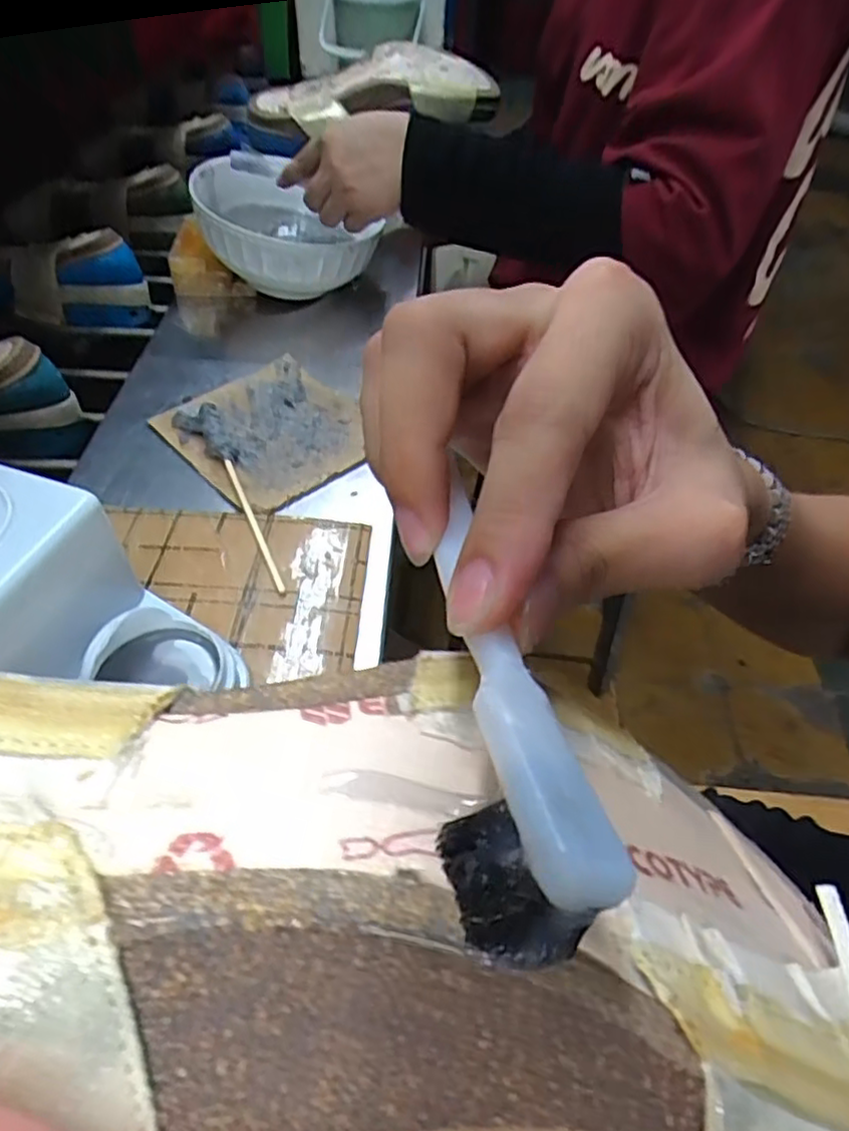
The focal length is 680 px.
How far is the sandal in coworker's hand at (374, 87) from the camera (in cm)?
65.3
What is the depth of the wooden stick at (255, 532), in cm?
44.6
